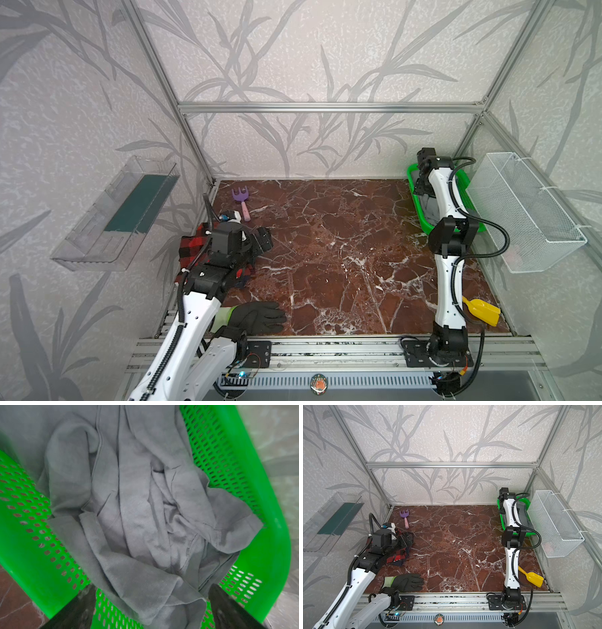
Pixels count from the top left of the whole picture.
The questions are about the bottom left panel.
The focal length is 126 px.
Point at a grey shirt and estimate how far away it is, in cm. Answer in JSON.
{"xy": [141, 521], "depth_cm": 18.7}
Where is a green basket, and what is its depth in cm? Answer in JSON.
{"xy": [275, 541], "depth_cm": 18.3}
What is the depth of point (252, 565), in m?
0.199
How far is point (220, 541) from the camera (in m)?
0.211
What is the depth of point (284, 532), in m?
0.178
